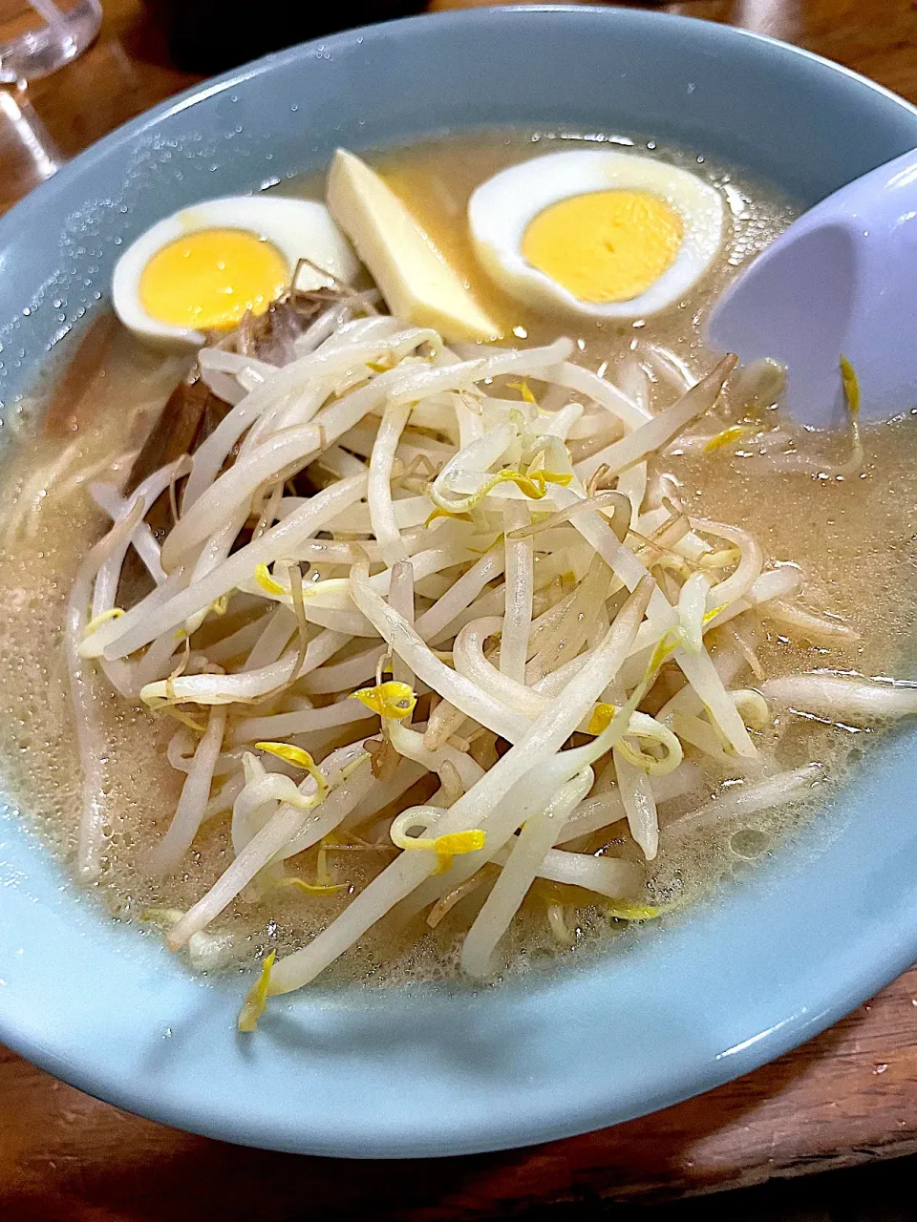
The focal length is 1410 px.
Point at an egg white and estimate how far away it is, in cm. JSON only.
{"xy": [581, 179], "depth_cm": 31.0}
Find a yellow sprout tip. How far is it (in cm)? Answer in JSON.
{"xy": [256, 998], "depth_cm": 20.8}
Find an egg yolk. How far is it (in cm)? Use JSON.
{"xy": [604, 243], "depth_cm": 30.3}
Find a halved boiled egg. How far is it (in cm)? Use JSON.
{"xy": [596, 232], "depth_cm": 30.4}
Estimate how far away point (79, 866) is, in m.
0.234
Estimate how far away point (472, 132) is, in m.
0.329
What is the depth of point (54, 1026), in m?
0.207
